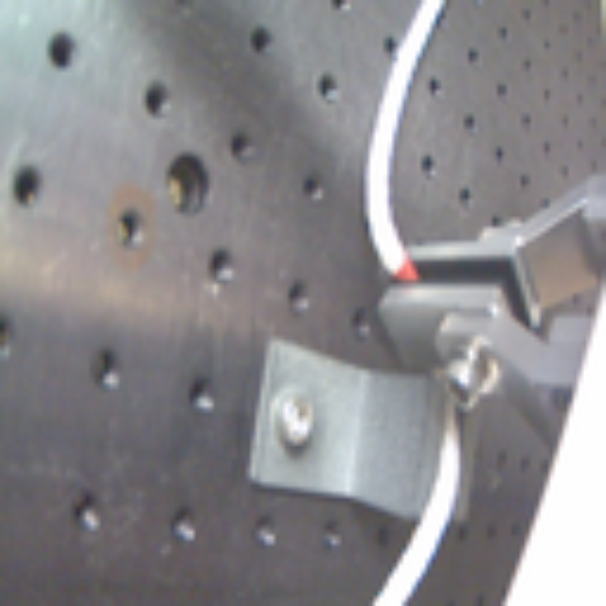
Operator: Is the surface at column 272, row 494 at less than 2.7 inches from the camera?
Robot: no
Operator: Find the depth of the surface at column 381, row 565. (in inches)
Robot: 6.2 inches
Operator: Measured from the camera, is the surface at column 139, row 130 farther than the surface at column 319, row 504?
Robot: no
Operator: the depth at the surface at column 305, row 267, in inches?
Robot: 5.4 inches
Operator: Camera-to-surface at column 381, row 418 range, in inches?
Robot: 5.5 inches
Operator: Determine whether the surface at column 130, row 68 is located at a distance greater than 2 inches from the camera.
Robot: yes
